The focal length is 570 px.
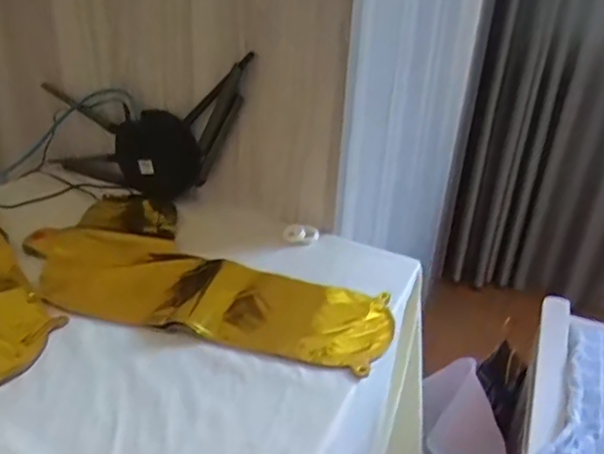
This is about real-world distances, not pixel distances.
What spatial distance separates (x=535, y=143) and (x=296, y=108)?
1291 mm

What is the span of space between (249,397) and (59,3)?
56.8 cm

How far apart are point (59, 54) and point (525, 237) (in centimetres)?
172.7

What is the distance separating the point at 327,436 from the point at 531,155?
1542mm

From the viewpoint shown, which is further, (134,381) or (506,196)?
(506,196)

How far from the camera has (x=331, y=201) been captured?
2.262 feet

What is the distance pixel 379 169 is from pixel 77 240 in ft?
1.471

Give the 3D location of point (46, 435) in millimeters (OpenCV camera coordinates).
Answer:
(-186, 151, 414)

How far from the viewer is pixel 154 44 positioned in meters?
0.696

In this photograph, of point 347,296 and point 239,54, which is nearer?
point 347,296

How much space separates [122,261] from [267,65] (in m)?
0.269

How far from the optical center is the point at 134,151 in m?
0.741

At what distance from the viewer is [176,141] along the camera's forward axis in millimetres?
726

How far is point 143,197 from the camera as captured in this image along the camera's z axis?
765 mm

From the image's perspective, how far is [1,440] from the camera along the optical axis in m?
0.408

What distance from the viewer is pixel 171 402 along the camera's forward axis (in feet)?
1.468

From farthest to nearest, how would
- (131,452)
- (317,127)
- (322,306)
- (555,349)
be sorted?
(555,349) > (317,127) > (322,306) > (131,452)

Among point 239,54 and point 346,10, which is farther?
point 239,54

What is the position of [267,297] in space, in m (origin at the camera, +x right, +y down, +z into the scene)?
(-0.036, 0.073, 0.590)

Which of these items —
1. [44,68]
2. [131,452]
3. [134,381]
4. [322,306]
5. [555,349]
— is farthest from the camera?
[555,349]

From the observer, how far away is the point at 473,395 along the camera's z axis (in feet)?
3.675

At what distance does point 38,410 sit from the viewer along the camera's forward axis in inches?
17.05

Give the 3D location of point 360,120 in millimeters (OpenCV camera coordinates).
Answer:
(78, -141, 758)
